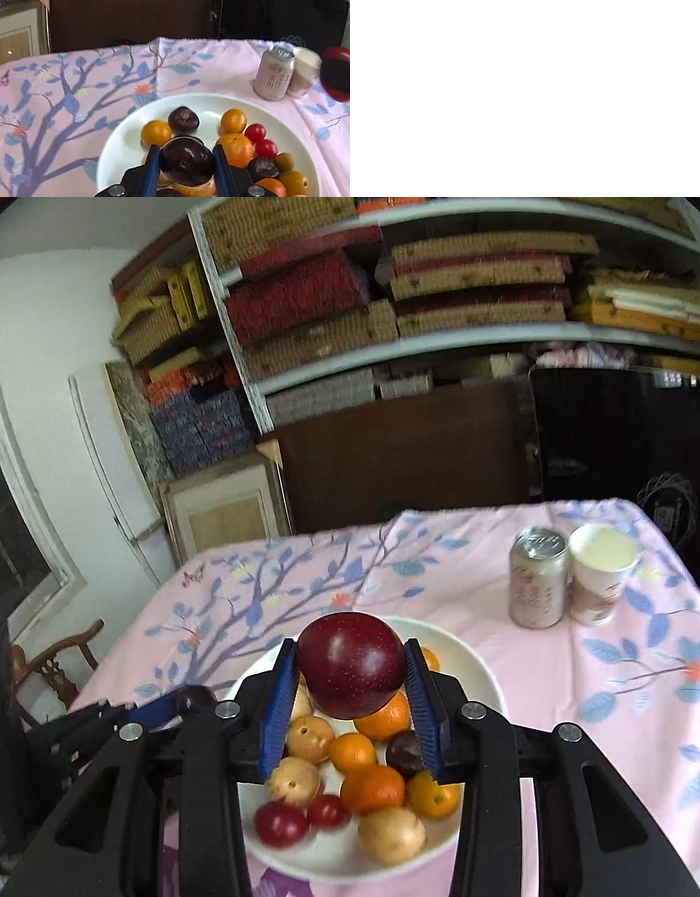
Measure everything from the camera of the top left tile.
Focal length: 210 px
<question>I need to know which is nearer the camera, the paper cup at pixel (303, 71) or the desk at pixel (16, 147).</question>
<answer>desk</answer>
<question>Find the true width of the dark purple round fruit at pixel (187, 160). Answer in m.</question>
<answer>0.031</answer>
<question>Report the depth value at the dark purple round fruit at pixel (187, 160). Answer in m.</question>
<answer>0.104</answer>
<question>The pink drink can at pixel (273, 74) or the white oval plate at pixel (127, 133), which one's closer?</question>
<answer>white oval plate</answer>
